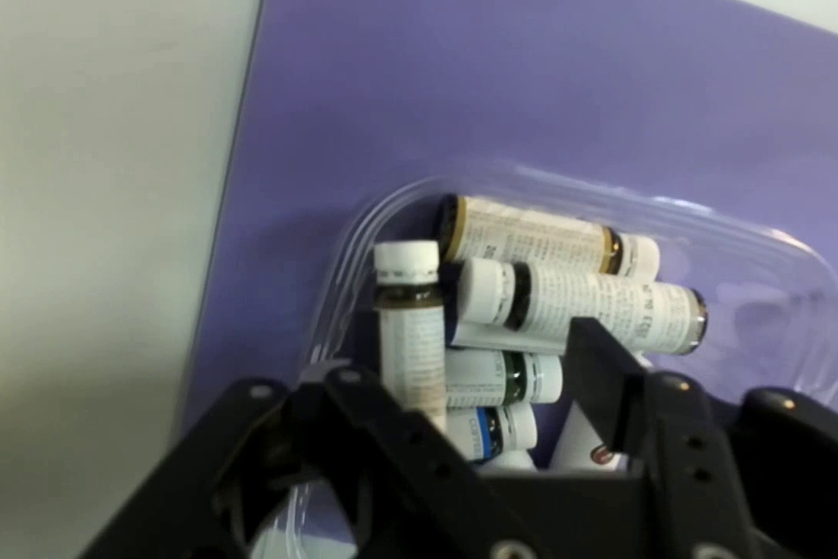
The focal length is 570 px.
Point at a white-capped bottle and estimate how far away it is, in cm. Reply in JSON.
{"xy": [496, 377], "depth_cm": 21.4}
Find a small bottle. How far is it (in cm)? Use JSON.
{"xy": [489, 230], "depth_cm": 20.0}
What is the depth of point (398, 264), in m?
0.167
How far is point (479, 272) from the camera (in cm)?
18.8
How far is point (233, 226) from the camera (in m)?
0.215
